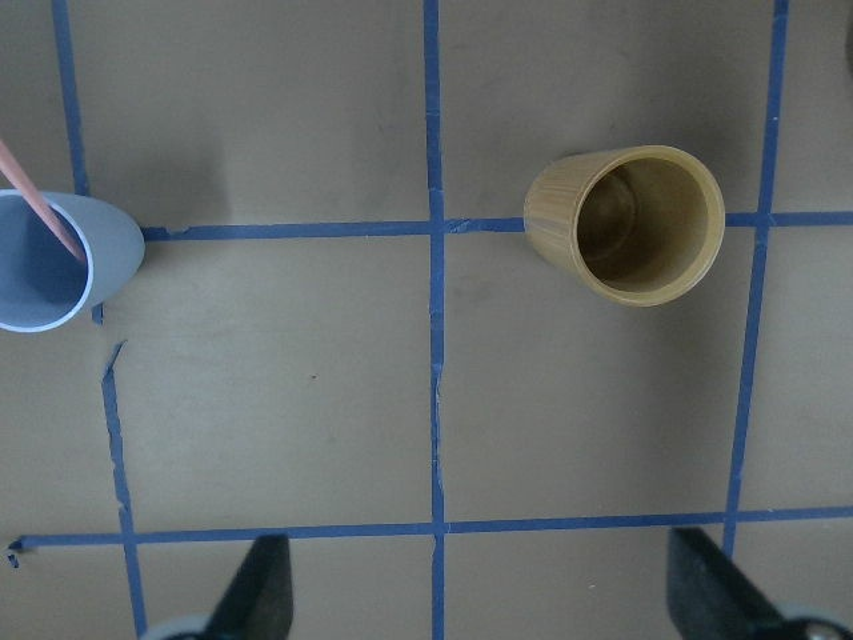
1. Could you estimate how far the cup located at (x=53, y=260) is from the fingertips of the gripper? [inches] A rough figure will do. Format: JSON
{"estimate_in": 15}
